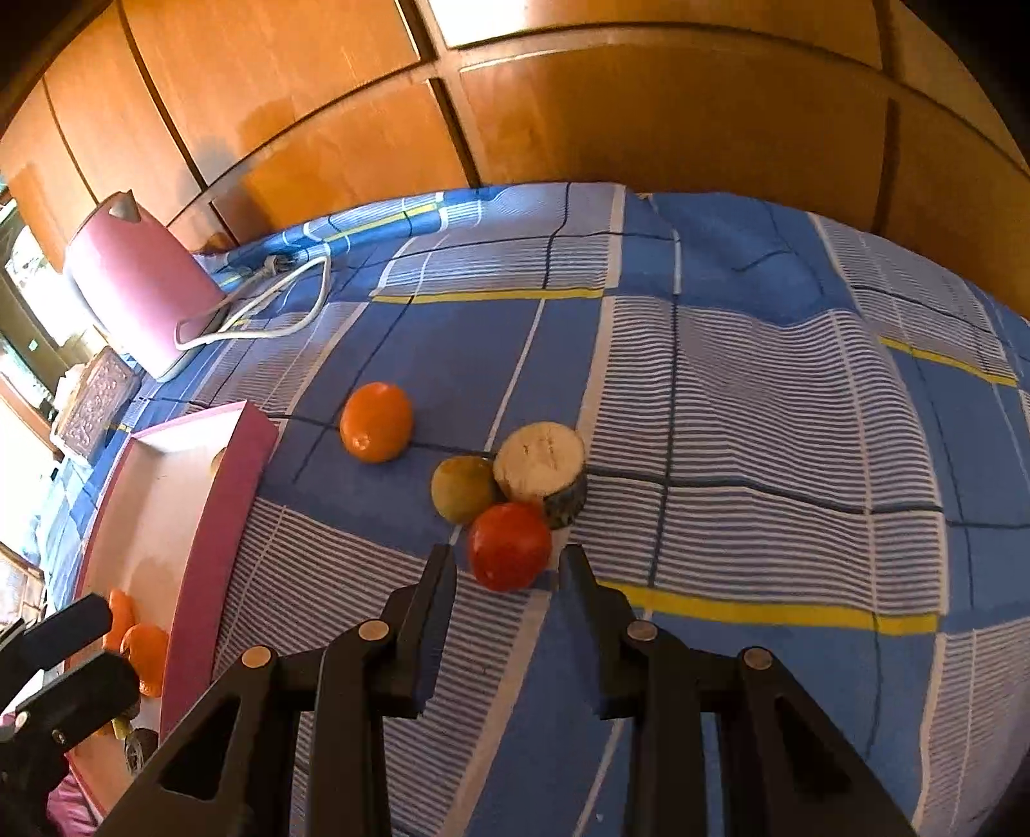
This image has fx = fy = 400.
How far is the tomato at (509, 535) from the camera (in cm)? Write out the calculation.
Physical size ≈ 2.9 cm
Opposite edges: (509, 502), (509, 590)
Size in pixels = 590 − 502 = 88 px
Depth = focal length × physical size ÷ size in pixels = 400 × 2.9 ÷ 88 = 13.2 cm
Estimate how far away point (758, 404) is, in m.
0.147
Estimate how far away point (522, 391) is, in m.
0.186
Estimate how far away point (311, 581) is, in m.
0.153
